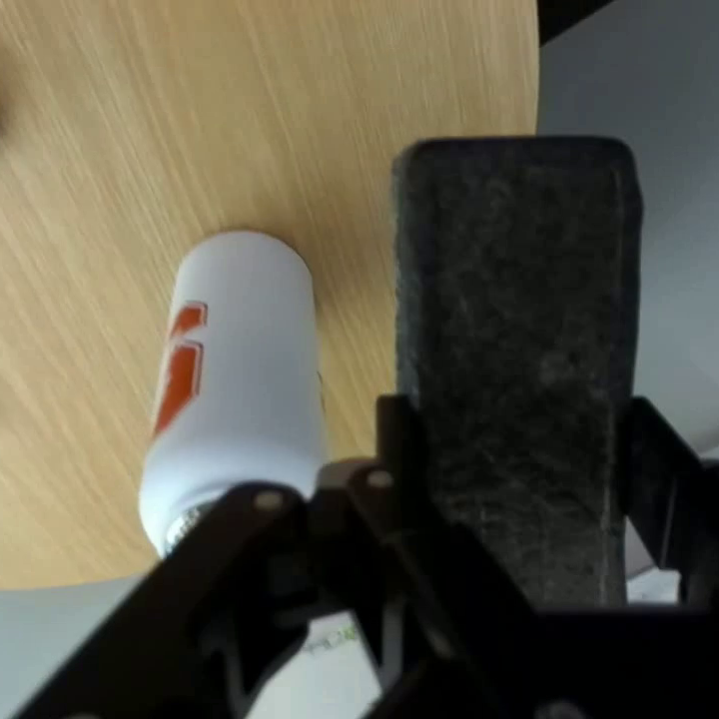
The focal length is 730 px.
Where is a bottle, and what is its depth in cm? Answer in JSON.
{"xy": [239, 432], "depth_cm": 32.8}
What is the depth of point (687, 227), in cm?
65.1
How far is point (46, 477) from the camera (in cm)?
57.4
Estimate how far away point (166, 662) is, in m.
0.084
